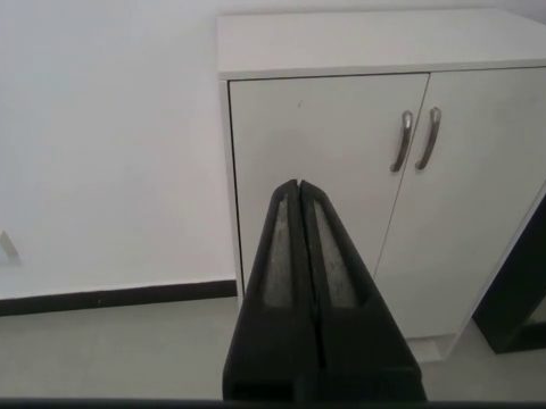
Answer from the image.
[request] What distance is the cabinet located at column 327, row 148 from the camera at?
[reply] 18.2 inches.
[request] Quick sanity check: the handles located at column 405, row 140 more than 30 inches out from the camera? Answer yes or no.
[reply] No.
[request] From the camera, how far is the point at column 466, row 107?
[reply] 17.9 inches.
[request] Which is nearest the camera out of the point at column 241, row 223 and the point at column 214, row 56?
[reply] The point at column 241, row 223.
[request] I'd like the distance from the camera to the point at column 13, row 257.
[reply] 33.1 inches.
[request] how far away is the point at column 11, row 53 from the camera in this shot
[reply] 23.0 inches.
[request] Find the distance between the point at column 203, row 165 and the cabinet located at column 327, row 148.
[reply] 14.2 inches.
